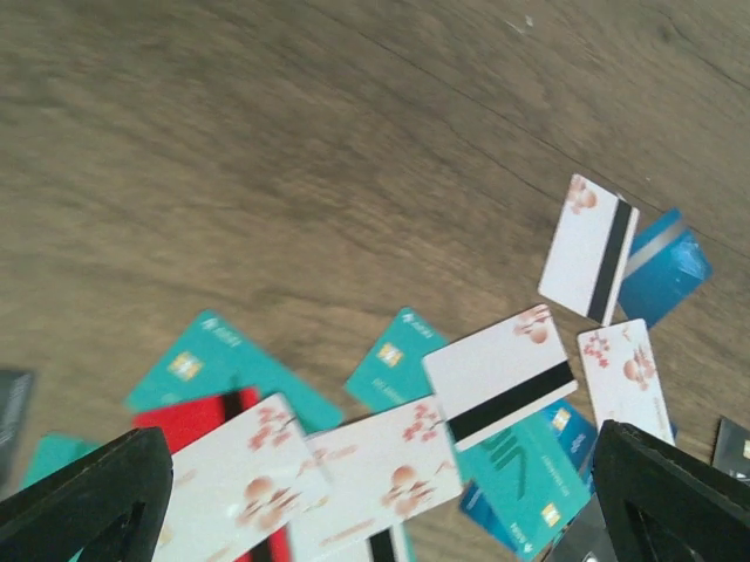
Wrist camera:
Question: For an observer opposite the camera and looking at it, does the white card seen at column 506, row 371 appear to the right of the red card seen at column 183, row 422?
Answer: no

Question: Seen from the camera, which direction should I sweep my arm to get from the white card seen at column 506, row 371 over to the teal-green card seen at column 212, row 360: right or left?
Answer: left

